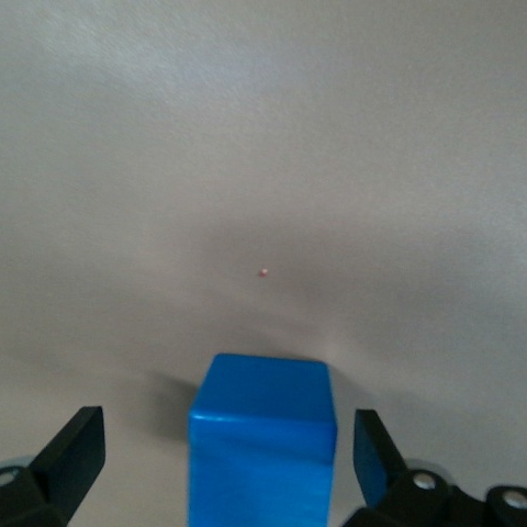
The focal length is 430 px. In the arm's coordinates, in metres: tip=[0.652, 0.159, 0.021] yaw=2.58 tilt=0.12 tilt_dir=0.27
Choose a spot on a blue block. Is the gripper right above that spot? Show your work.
Blue block: pixel (262, 423)
Going straight down, the gripper lands at: (233, 419)
Error right in the picture ≈ 0.013 m
Error up in the picture ≈ 0.012 m
Picture right, in the arm's axes = (cos(yaw), sin(yaw)) = (cos(2.58), sin(2.58)) = (-0.846, 0.533)
Picture up, in the arm's axes = (-sin(yaw), cos(yaw)) = (-0.533, -0.846)
Move = error right · picture right + error up · picture up = 0.013 · (-0.846, 0.533) + 0.012 · (-0.533, -0.846) = (-0.017, -0.003) m
New position = tip + move = (0.652, 0.159) + (-0.017, -0.003) = (0.635, 0.156) m
Distance to move = √((-0.017)² + (-0.003)²) = 0.017 m
Lined up (within 0.02 m)? 0.017 < 0.02, so yes
